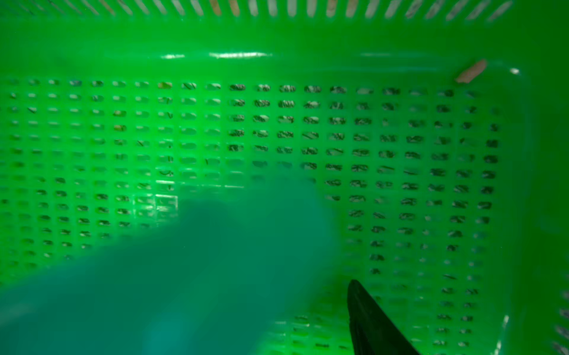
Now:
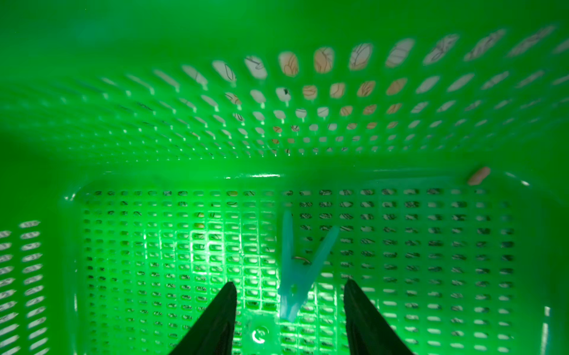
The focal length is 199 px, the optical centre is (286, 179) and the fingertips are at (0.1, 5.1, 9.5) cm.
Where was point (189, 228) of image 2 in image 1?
[105, 133]
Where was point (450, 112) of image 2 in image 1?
out of view
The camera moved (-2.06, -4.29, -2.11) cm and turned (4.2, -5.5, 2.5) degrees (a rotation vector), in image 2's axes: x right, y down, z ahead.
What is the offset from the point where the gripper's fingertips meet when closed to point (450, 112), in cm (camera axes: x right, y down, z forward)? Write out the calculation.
In image 1: out of view, so can't triangulate
Depth by eye ≈ 7.5 cm
Right of the camera = (x - centre x) * depth / focal length = (450 - 286) * 7.5 / 199 = 6.2 cm
Down from the camera = (y - centre y) * depth / focal length = (112 - 179) * 7.5 / 199 = -2.5 cm
From the fingertips = (right, down, depth) - fingertips = (6.2, -2.5, 7.5) - (0.1, 5.1, 9.5) = (6.1, -7.6, -2.0) cm
Between the fingers? no
